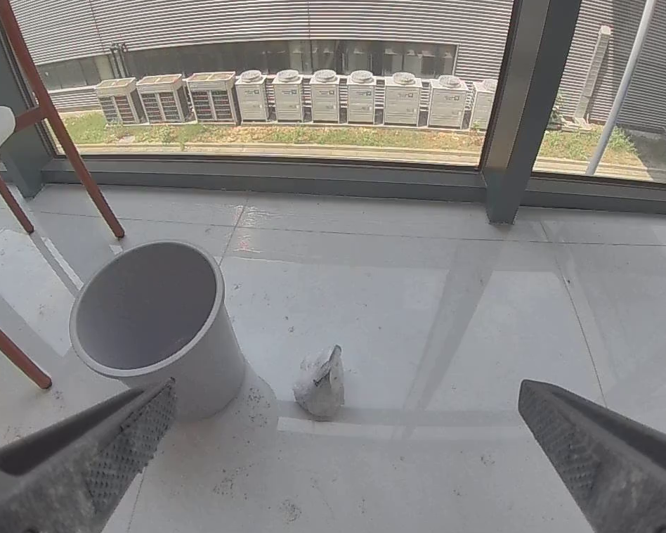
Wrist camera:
Depth to pixel (62, 26), please. (Unit: inches)
27.7 inches.

which is deeper pixel (520, 133) or pixel (343, 88)
Pixel (343, 88).

Depth to pixel (198, 373), please. (Unit: inches)
18.6 inches.

depth from camera for pixel (637, 123)
(Unit: inches)
28.6 inches.

Compute the depth of pixel (159, 491) in camera coordinates. (Unit: inches)
20.1 inches.

Under 14 inches from the camera, pixel (617, 76)? (yes/no)
No.

If I drew a straight line from pixel (159, 491) to pixel (520, 133), how long would it be (inches)?
36.8 inches.

